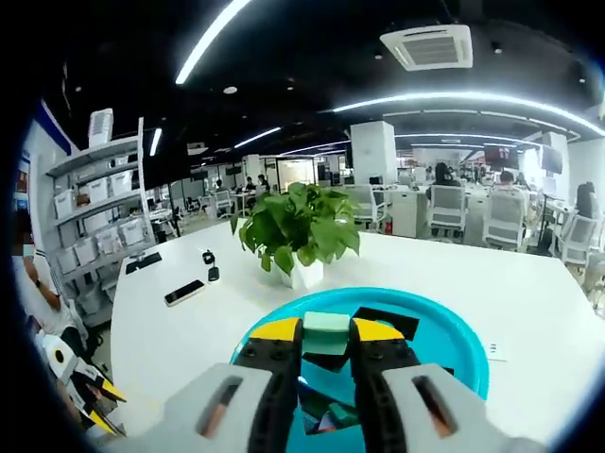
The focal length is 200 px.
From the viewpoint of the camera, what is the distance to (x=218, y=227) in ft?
5.008

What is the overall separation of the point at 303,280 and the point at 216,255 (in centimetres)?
58.2

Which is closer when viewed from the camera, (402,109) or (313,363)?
(313,363)

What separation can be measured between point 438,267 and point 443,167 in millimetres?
2159

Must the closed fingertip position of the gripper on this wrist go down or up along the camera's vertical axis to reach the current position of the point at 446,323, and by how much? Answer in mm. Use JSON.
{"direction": "down", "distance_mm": 29}

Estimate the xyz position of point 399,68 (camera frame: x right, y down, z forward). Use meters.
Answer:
(1.176, -2.356, 1.977)

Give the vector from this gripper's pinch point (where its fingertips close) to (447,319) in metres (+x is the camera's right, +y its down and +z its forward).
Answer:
(0.106, 0.026, 0.011)

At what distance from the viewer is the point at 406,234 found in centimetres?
297.2

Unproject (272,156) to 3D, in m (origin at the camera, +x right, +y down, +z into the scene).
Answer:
(-1.334, -2.178, 5.433)

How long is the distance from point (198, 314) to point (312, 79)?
329.4cm

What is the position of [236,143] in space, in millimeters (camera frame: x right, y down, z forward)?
(-2334, -2482, 4966)

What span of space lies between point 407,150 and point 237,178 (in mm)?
5345

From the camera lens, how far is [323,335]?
10.6 cm

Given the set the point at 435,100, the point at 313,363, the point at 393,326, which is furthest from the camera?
the point at 435,100

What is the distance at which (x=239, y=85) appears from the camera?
7.543 ft

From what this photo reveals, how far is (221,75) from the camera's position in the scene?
6.287 ft

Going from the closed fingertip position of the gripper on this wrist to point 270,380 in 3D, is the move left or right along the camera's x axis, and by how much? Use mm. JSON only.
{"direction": "left", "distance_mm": 27}

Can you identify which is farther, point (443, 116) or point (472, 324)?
point (443, 116)

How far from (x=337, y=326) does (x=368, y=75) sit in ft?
11.041

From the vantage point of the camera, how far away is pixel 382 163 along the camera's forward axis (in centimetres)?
465.8

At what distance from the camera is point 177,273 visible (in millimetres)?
719

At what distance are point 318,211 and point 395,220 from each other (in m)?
2.828

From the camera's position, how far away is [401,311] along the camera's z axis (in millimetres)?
175

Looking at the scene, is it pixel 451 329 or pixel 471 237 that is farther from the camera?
pixel 471 237

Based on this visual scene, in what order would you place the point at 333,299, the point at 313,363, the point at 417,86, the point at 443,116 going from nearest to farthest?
the point at 313,363 < the point at 333,299 < the point at 417,86 < the point at 443,116

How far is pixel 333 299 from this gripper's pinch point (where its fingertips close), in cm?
8.3

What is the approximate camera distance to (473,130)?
3.890 metres
